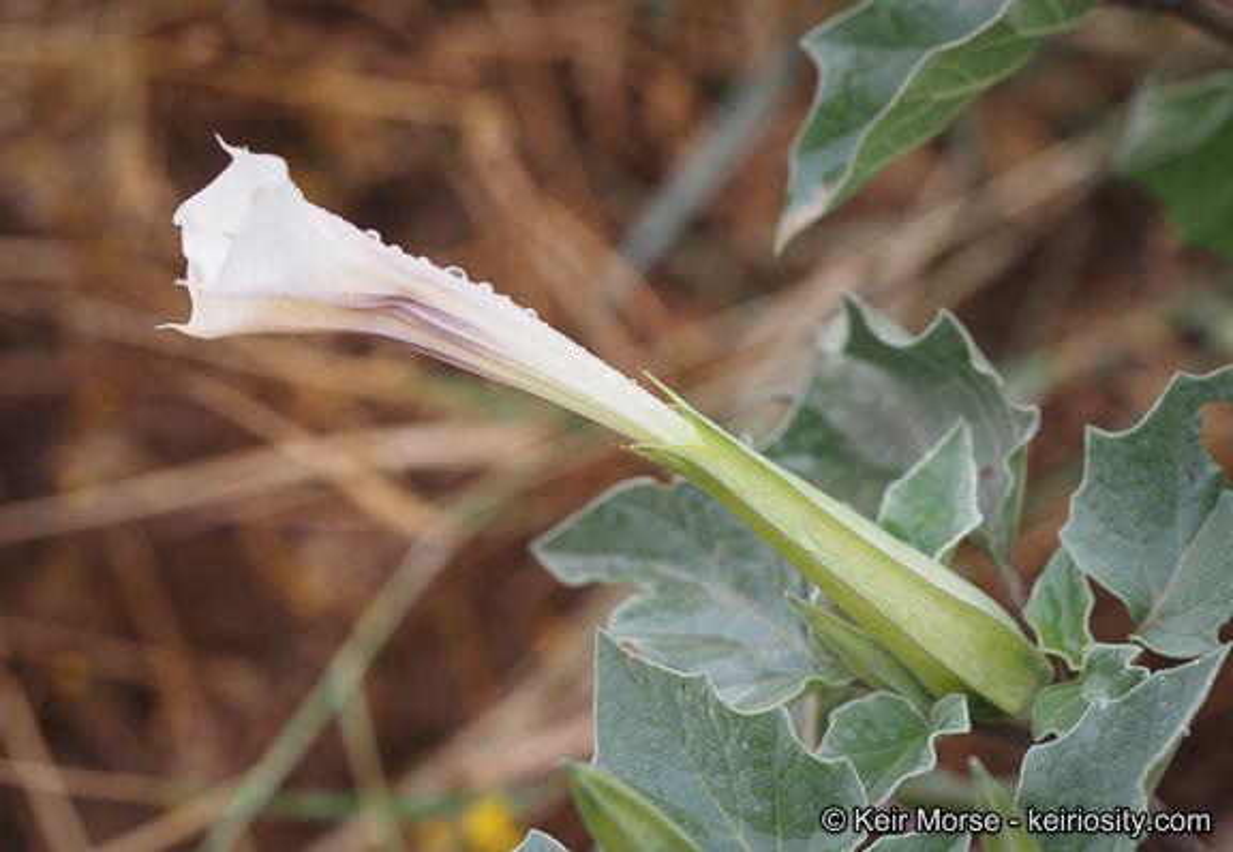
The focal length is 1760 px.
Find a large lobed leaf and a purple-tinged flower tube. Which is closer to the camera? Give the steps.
Large lobed leaf: pixel (694, 589), depth ≈ 28.8 cm
Purple-tinged flower tube: pixel (384, 296), depth ≈ 23.2 cm
Depths: 23.2 < 28.8
Closer to the camera: purple-tinged flower tube
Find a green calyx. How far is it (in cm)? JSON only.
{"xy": [870, 572], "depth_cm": 24.0}
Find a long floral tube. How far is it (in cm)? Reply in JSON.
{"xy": [512, 345], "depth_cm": 23.7}
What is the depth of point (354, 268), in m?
0.229
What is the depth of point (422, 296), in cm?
23.6
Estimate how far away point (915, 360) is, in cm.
29.6
